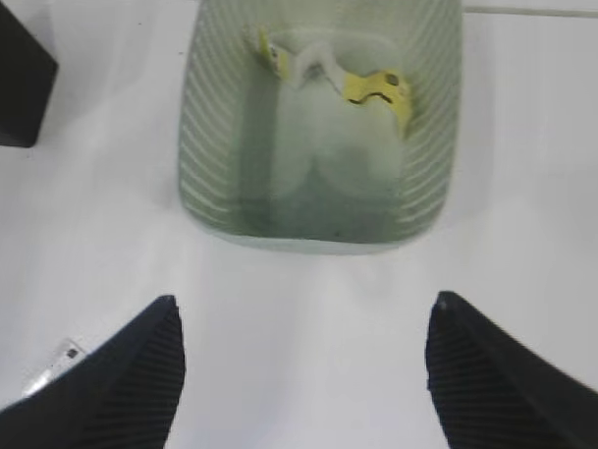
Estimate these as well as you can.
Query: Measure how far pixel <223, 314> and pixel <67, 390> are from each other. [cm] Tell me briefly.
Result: Pixel <67, 390> lies at a distance from pixel <223, 314> of about 25.9cm.
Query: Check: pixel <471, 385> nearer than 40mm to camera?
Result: No
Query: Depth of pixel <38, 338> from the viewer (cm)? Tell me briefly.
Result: The camera is separated from pixel <38, 338> by 33.8cm.
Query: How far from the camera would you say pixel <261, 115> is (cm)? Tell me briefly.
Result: Relative to the camera, pixel <261, 115> sits at a depth of 36.1cm.
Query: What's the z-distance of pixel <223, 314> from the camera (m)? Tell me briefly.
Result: Looking through the camera, pixel <223, 314> is about 0.334m away.
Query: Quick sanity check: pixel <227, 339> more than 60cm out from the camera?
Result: No
